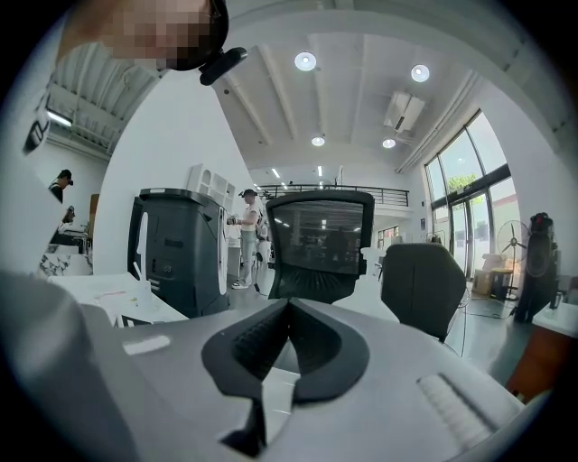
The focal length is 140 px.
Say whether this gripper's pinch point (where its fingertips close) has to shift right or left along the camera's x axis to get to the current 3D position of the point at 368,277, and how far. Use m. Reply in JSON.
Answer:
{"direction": "right", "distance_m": 0.112}

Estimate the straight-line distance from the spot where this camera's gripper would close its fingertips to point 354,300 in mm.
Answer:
117

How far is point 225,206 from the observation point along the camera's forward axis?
2553 mm

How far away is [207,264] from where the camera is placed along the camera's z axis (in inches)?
33.90

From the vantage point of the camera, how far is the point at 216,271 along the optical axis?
3.234 feet

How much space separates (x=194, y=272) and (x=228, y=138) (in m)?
3.039

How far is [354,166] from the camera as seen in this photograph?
563.2cm

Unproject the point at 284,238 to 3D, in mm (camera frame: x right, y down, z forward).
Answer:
(-21, 38, 648)

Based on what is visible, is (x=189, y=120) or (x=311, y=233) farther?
(x=189, y=120)

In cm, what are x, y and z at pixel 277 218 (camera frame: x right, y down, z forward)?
(-5.5, -5.6, 63.5)

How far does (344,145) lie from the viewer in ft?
17.834

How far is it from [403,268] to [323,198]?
497mm

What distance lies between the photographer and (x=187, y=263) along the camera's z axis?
0.706 m

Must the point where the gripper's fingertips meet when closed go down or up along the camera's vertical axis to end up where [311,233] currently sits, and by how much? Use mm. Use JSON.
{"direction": "up", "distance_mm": 43}

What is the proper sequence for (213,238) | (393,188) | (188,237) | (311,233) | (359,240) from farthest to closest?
1. (393,188)
2. (213,238)
3. (188,237)
4. (311,233)
5. (359,240)

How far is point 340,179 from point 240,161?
459.5 centimetres

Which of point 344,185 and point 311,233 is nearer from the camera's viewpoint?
point 311,233

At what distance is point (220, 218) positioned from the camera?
1024 mm

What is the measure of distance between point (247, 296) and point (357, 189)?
6018 millimetres

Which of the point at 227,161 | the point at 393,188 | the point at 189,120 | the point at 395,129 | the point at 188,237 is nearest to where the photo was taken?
the point at 188,237

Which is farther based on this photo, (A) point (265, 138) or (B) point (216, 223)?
(A) point (265, 138)

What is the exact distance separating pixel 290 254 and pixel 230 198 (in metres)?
2.530

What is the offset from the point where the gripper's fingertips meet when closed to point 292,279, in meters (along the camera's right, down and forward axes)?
(0.021, 0.189, 0.553)

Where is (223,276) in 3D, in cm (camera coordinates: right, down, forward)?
(-58.2, 40.6, 110.8)

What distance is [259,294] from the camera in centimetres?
184.3

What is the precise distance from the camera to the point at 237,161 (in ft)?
9.697

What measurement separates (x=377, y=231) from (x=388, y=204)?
5.732ft
